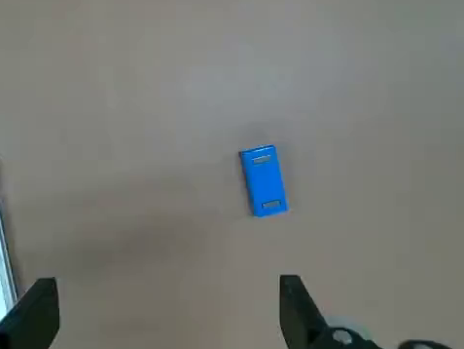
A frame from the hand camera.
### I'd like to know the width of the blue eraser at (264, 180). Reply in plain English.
The breadth of the blue eraser at (264, 180) is about 58 millimeters.

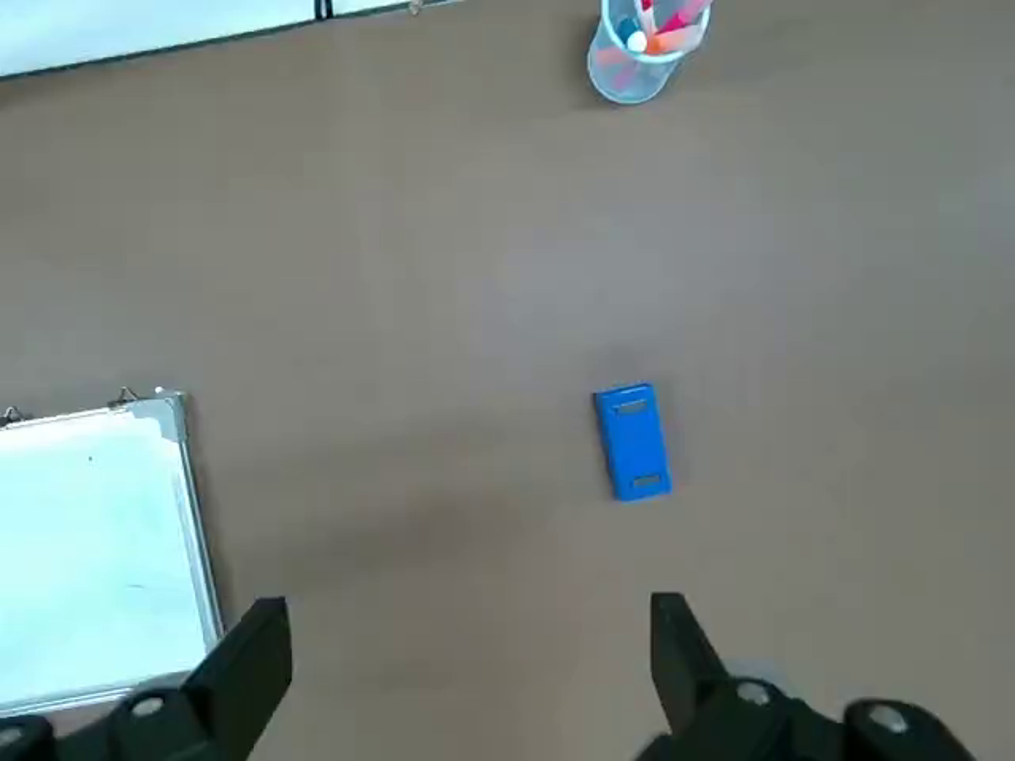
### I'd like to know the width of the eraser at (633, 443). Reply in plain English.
The breadth of the eraser at (633, 443) is about 57 millimeters.

